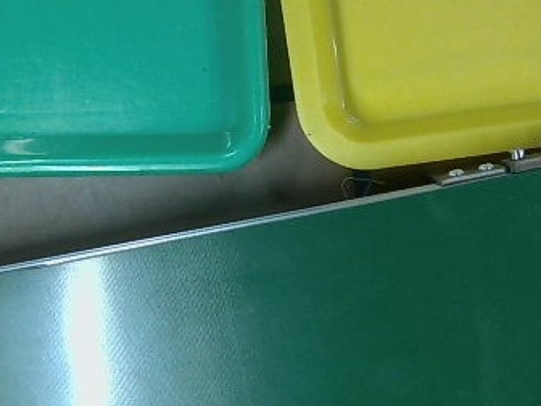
Question: how far away is point (20, 247) from the camera in this shot
Use centimetres. Answer in JSON.
Answer: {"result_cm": 46.0}

Question: How far back from the lens is point (260, 306)? Use centimetres. Answer in JSON.
Answer: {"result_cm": 37.6}

Question: I'm trying to tell which is farther from the camera, point (503, 384) or point (147, 62). Answer in JSON.
Answer: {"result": "point (147, 62)"}

Question: Please report the distance between the lens and point (31, 266). Use centimetres. Answer in JSON.
Answer: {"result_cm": 38.8}

Question: Check whether the distance from the camera to point (475, 118) is below 19cm. Answer in JSON.
Answer: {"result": false}

Question: How long would a straight line from point (147, 62) to point (20, 247) be? Use centimetres. Answer in JSON.
Answer: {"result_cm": 13.4}

